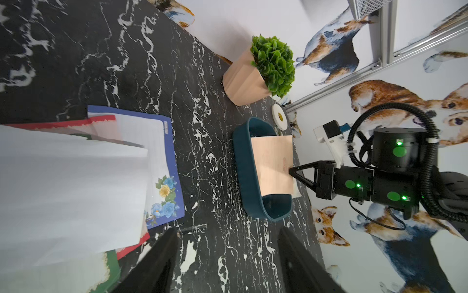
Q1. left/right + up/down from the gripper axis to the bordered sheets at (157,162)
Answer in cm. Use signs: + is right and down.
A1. (-11, 6)

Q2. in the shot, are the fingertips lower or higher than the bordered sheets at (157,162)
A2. lower

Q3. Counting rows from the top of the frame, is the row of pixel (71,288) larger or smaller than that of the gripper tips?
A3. larger

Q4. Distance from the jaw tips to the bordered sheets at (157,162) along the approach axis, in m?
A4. 0.16

